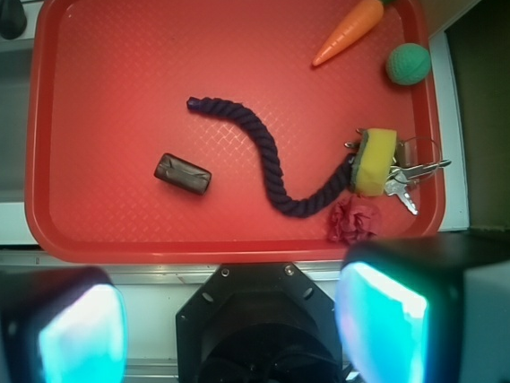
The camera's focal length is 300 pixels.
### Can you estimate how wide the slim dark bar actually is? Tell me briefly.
Roughly 23 millimetres.

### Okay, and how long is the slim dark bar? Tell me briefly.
About 51 millimetres.

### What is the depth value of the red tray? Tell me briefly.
Maybe 310 millimetres.

